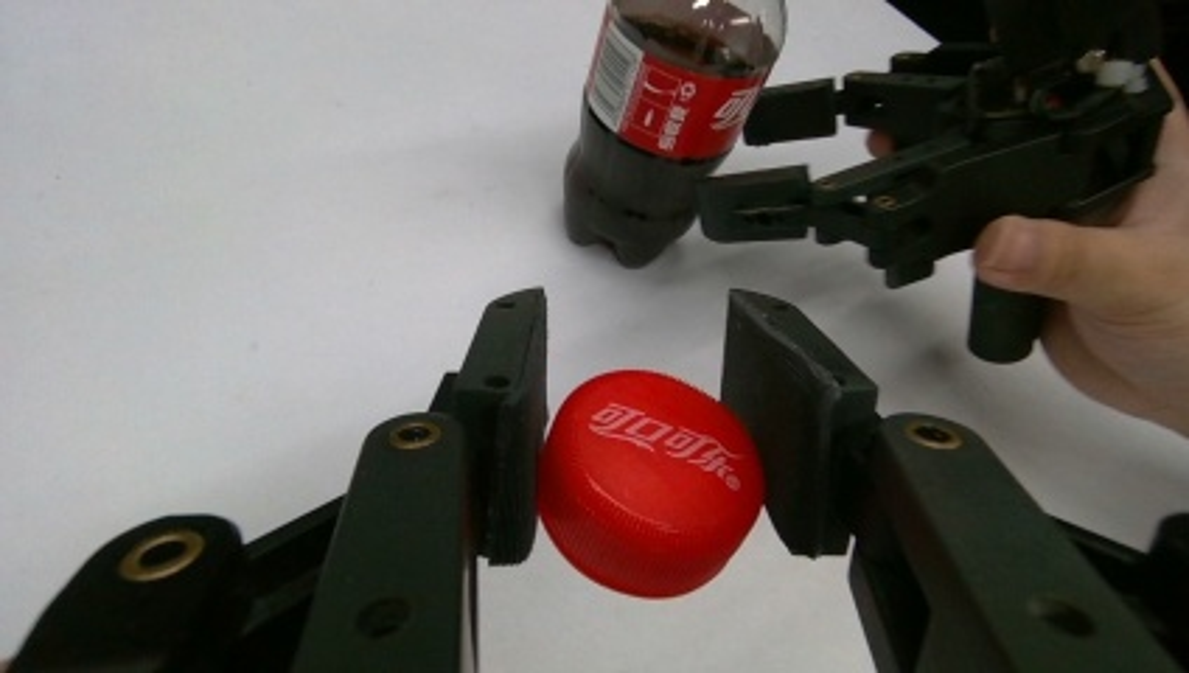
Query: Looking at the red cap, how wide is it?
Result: 3.1 centimeters.
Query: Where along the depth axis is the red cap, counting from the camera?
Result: 8.4 centimeters.
